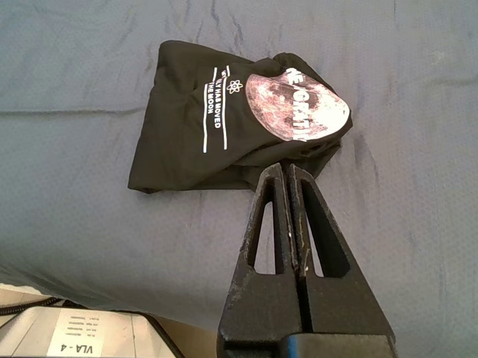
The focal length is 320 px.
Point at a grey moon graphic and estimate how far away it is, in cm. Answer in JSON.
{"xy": [272, 92], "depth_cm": 40.1}
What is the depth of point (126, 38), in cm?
52.8
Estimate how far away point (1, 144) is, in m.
0.416
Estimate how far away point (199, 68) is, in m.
0.459
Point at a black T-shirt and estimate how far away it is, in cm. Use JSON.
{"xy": [243, 115], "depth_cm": 38.1}
